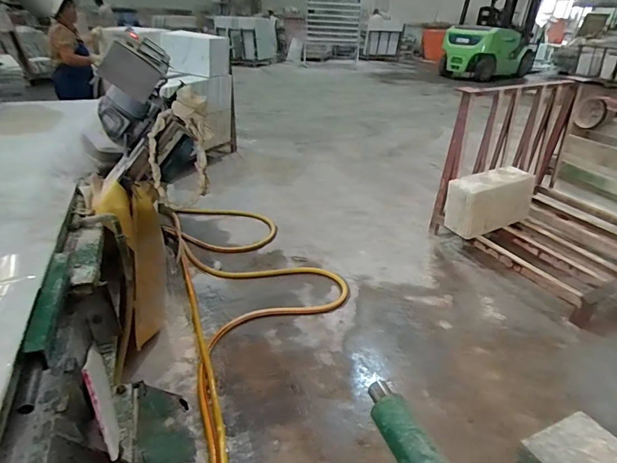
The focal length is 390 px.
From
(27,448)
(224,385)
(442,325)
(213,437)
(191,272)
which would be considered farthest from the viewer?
(191,272)

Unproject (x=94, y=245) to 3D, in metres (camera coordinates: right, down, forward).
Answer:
(-0.684, 0.044, 1.236)

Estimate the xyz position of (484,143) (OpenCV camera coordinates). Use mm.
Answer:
(1124, -561, 2468)

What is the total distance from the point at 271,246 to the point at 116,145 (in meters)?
1.17

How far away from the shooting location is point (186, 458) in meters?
1.06

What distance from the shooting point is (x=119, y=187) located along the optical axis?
4.390ft

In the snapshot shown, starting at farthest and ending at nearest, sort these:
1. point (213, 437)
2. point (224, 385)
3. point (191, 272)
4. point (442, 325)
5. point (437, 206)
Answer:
1. point (437, 206)
2. point (191, 272)
3. point (442, 325)
4. point (224, 385)
5. point (213, 437)

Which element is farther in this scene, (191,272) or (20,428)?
(191,272)

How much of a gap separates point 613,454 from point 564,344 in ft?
3.39

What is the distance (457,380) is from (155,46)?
5.840 ft

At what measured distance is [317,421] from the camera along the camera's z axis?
1518mm

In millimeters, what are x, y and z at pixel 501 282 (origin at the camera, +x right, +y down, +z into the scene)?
(1149, 304, 2305)

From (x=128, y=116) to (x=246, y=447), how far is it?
1261 mm

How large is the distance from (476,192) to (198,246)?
5.542 feet

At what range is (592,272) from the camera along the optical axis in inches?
85.25

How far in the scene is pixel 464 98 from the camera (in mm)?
2186

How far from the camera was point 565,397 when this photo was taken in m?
1.50

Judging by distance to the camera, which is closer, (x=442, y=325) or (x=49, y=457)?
(x=49, y=457)

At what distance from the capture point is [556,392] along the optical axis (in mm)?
1508

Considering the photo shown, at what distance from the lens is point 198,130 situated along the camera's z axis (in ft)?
4.58

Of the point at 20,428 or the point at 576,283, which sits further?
the point at 576,283

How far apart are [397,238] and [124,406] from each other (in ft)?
6.25

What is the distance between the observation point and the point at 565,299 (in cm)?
205.2
